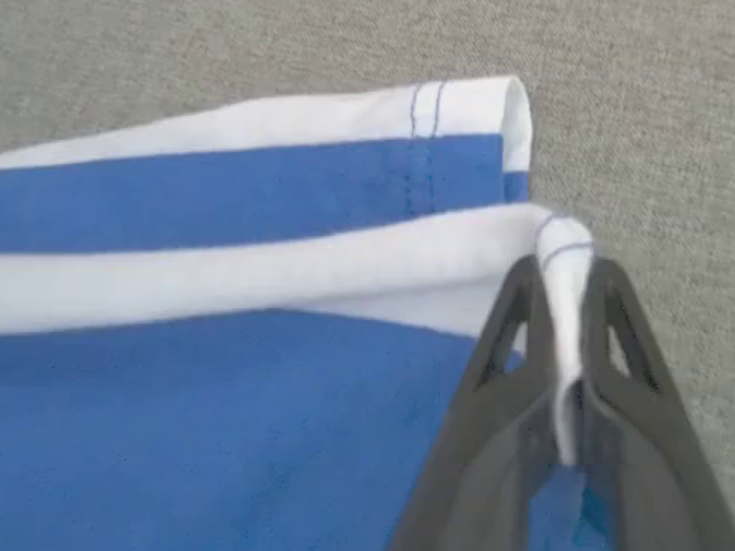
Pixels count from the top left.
<question>Estimate the real-world distance between the surface at (x=87, y=404) and the surface at (x=689, y=110). Round it.</question>
<answer>0.14 m</answer>
<question>Estimate the real-world distance between the surface at (x=193, y=346) and the surface at (x=54, y=218). Round it.</question>
<answer>0.05 m</answer>
<question>Estimate the real-world distance between the surface at (x=193, y=418) and the surface at (x=728, y=81). Round it.</question>
<answer>0.13 m</answer>
<question>What depth would a depth sensor at the camera report for the surface at (x=193, y=418)? Round it.</question>
<answer>0.16 m</answer>
<question>What is the distance between the camera and the surface at (x=728, y=81)? Round it.</question>
<answer>0.15 m</answer>
<question>Would you say the surface at (x=54, y=218) or the surface at (x=689, y=110) is farther from the camera?</question>
<answer>The surface at (x=54, y=218)</answer>
